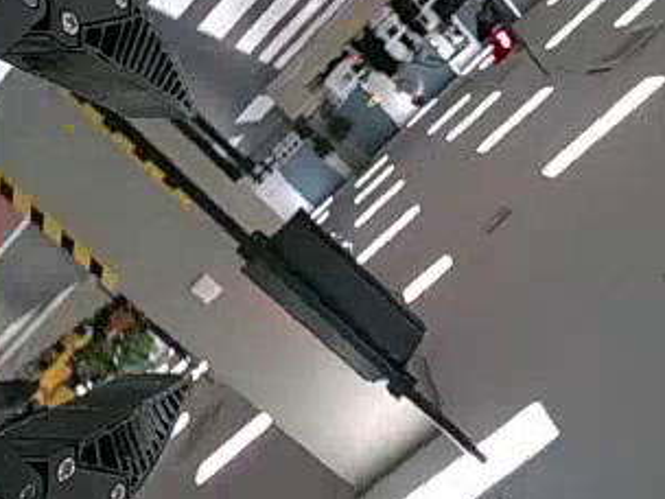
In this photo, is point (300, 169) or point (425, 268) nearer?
point (425, 268)

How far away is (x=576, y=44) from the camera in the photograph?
21.887ft

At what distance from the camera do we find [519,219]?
3981 millimetres

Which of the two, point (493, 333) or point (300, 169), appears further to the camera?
point (300, 169)

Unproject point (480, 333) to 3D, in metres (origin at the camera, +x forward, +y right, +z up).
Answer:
(3.162, 1.007, -0.574)

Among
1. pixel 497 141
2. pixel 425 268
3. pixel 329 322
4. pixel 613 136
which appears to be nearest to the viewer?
pixel 329 322

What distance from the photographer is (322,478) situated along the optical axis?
3.267m

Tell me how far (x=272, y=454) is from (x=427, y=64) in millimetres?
9731

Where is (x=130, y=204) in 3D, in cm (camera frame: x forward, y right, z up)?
(241.0, -99.8, 22.3)

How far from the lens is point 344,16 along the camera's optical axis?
6.446 metres

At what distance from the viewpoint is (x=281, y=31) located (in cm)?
467.7

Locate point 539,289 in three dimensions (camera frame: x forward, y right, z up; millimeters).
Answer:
(3017, 1357, -266)

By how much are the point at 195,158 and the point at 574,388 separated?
7.553 feet

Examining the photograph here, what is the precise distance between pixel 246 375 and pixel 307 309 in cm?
103.1

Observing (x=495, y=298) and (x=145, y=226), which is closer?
(x=145, y=226)

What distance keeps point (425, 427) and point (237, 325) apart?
48.40 inches

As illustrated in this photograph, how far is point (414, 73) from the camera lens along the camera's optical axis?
1115.2cm

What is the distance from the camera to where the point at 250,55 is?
4.446 metres

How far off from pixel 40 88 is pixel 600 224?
324.3 cm

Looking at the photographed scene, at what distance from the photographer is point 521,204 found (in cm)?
417.5

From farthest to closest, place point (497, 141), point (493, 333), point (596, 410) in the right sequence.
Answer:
point (497, 141) > point (493, 333) > point (596, 410)

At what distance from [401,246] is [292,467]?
298.8cm

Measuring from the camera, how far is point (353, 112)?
1169.6 centimetres
